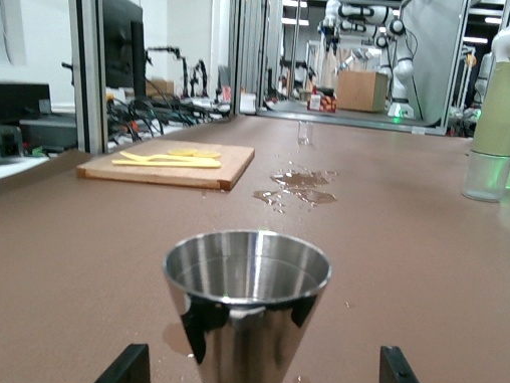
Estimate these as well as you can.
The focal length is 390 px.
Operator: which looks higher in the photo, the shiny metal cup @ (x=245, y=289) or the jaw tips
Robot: The shiny metal cup @ (x=245, y=289)
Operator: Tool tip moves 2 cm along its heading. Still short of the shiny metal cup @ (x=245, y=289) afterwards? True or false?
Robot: False
